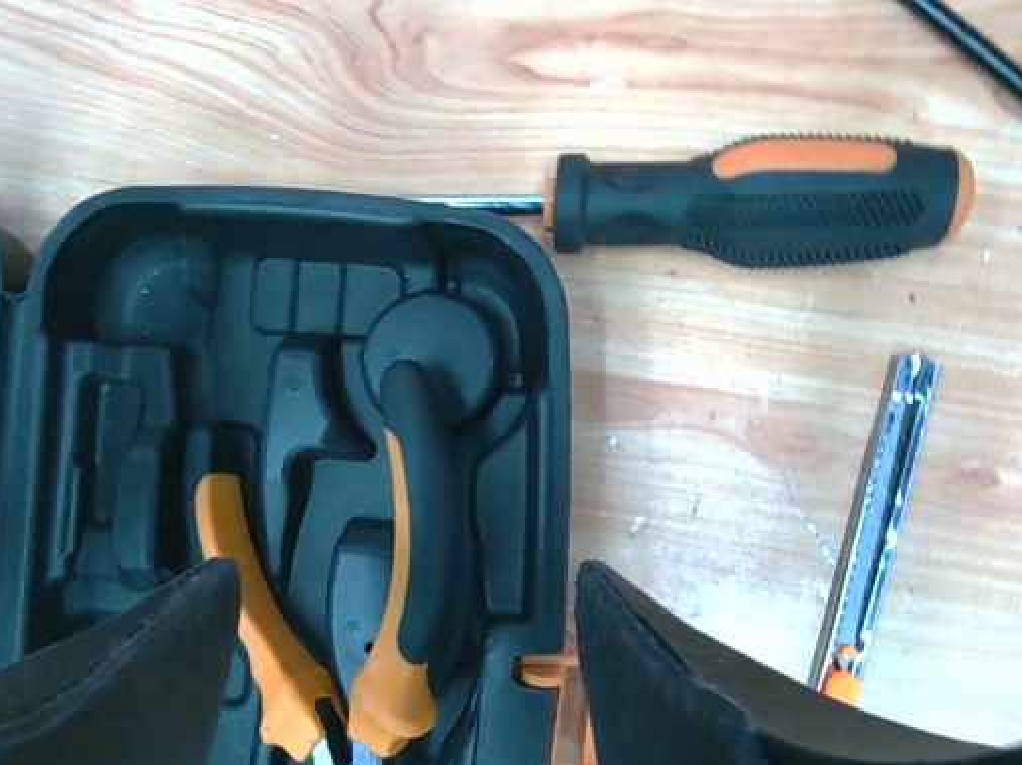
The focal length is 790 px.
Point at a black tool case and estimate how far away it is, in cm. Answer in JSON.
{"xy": [15, 418], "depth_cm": 21.1}
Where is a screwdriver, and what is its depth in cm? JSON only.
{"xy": [778, 200], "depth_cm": 18.2}
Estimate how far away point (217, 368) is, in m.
0.226
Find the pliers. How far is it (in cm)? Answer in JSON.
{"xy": [392, 705], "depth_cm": 18.5}
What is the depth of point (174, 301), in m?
0.229
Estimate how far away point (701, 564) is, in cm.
21.2
